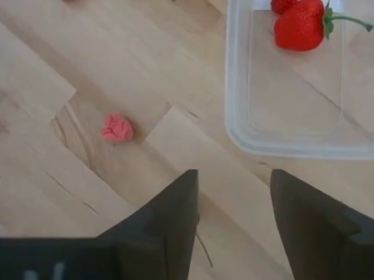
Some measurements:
| fingertip-to-red toy strawberry at pixel (301, 26) distance | 6.0 in |
